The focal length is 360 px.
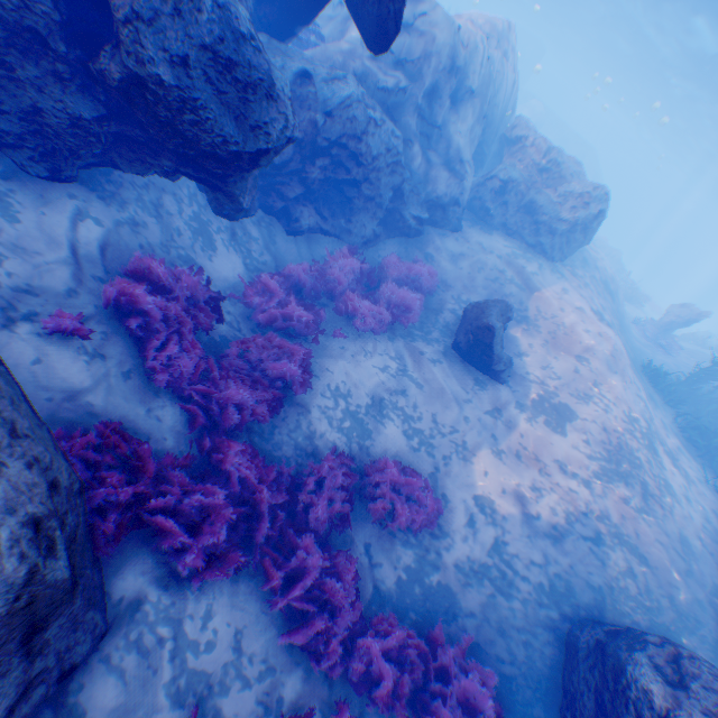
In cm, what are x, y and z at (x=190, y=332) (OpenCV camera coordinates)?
(-265, -41, 562)

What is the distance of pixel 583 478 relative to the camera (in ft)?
26.0

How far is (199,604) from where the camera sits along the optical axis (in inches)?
165

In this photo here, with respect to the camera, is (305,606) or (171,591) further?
(305,606)

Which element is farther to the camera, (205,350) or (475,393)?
(475,393)

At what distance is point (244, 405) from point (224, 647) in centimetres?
307

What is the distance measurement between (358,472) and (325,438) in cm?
91

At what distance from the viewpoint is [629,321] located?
69.2ft

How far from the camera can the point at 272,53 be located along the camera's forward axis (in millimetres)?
7828

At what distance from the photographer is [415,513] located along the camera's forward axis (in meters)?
6.48

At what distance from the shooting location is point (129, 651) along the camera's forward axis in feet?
11.3

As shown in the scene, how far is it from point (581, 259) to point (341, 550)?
16085 mm

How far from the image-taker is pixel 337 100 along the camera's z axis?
26.4 feet

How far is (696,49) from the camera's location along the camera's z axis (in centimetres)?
2408

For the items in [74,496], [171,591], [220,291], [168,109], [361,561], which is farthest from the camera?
[220,291]

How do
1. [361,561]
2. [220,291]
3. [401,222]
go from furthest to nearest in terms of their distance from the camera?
[401,222] → [220,291] → [361,561]

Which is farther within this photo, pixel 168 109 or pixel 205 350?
pixel 205 350

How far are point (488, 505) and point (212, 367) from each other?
5825 mm

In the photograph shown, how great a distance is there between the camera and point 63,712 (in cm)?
288

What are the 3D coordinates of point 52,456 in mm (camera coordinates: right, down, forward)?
(-2168, 686, 2537)

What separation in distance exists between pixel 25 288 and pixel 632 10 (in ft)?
134

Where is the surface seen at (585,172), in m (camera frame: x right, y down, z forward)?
(25.66, -21.20, 40.75)

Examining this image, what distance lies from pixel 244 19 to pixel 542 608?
9884 millimetres
